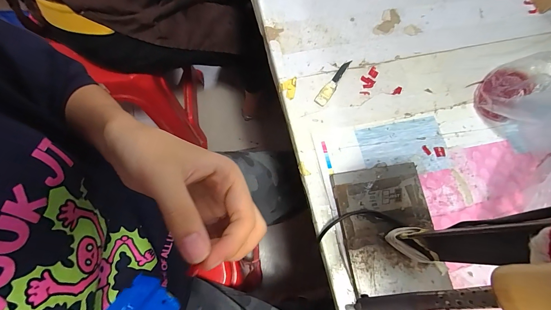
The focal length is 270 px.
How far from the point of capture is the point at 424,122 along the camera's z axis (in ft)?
1.134

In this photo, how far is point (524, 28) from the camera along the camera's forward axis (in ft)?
1.295

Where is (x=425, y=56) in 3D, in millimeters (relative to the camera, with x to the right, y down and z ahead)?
(206, -135, 376)

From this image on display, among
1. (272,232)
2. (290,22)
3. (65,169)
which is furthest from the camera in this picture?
(272,232)

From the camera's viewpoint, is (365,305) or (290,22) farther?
(290,22)

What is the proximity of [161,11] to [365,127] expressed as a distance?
0.444 m

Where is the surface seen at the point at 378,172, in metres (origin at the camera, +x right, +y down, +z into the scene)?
(0.118, 0.020, 0.313)

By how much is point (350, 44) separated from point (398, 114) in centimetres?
11.6

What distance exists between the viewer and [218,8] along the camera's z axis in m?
0.636

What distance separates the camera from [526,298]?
0.112 m

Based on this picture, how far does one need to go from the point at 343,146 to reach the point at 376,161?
4.3 centimetres

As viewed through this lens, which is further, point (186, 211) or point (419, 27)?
point (419, 27)

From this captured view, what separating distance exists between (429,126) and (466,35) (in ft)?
0.530

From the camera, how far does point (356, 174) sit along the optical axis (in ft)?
1.025

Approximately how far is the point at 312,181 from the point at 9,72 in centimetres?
29.8

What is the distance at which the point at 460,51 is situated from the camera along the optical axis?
1.248ft

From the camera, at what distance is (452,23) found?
393 mm

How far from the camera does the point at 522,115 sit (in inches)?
11.77

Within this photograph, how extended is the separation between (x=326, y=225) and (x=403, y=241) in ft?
0.257

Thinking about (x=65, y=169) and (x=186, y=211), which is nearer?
(x=186, y=211)

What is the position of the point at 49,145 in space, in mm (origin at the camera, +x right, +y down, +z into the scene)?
(-190, -8, 229)

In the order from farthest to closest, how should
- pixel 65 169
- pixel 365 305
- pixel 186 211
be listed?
pixel 65 169 → pixel 365 305 → pixel 186 211

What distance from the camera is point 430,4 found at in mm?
400
